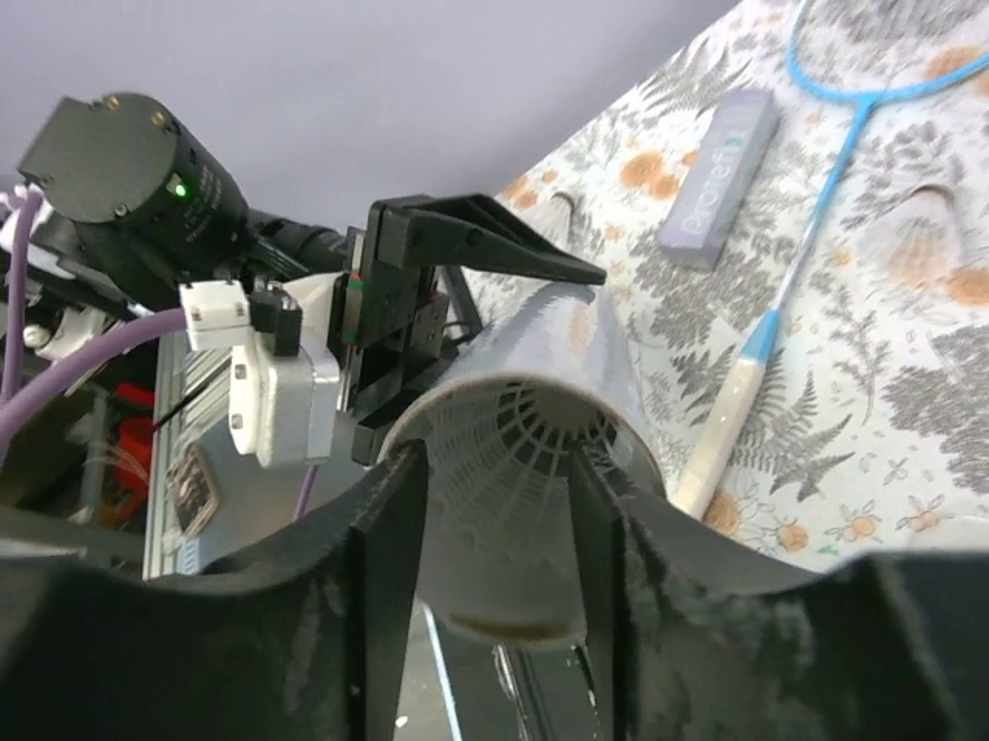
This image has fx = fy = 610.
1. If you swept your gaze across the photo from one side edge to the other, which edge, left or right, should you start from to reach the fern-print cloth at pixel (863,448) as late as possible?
left
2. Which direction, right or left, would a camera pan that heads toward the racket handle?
right
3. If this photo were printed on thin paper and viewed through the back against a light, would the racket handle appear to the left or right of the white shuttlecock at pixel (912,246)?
right
